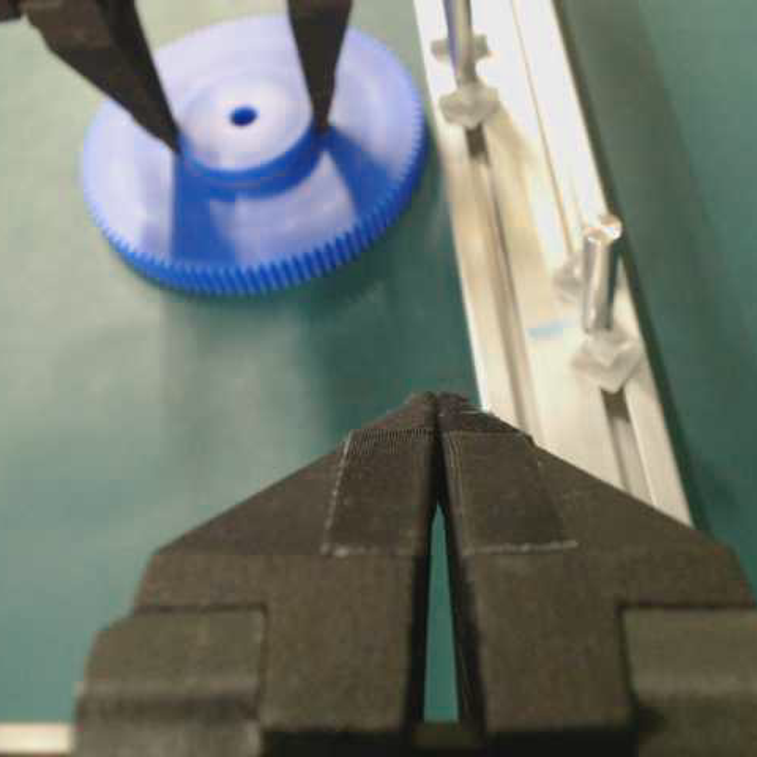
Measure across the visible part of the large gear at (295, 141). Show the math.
Actual size: about 14.6 cm
Edges: (91, 209), (419, 100)
Size in the image = sqrt((419 - 91)^2 + (209 - 100)^2) = 346 px
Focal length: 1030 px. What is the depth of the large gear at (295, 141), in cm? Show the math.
Distance = focal length * actual size / size in the image = 1030 * 14.6 / 346 = 43.5 cm
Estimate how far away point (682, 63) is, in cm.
45.5
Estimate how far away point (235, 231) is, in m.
0.416
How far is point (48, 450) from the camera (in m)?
0.391
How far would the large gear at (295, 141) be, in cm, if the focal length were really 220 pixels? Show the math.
Distance = focal length * actual size / size in the image = 220 * 14.6 / 346 = 9.3 cm
